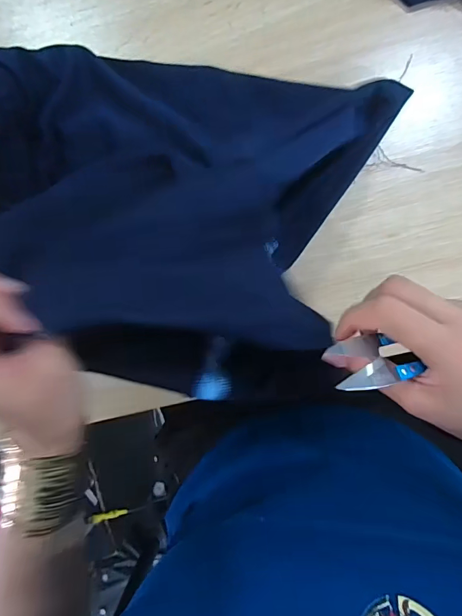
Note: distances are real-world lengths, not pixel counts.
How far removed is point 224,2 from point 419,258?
1.033 ft

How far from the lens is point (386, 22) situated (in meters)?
0.36

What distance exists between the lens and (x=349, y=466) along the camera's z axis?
1.030 ft

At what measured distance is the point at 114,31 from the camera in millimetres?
370

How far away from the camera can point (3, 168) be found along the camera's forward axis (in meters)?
0.34

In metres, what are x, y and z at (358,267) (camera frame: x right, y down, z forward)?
(0.121, -0.041, 0.374)

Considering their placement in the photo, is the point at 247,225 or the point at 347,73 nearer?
the point at 247,225

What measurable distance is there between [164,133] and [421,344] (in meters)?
0.27

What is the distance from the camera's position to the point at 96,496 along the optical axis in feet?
2.55

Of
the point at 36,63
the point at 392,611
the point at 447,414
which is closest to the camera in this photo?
the point at 392,611

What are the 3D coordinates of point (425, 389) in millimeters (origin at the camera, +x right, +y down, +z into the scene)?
(107, 43, 221)

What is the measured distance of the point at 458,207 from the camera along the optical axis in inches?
14.40

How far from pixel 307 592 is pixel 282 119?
12.89 inches

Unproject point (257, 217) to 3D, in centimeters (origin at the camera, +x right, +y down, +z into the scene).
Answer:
(2.1, -7.4, 30.5)

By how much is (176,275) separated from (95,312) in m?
0.07

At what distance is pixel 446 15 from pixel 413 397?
0.36 meters

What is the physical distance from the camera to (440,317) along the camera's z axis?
0.687 feet

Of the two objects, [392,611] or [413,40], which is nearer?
[392,611]

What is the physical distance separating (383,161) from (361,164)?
0.02 meters

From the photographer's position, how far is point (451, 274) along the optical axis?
0.37 m

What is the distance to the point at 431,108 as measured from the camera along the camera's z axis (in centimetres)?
35.6

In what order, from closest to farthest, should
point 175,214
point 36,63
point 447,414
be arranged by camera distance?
point 447,414 → point 175,214 → point 36,63

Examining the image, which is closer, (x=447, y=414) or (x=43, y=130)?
(x=447, y=414)
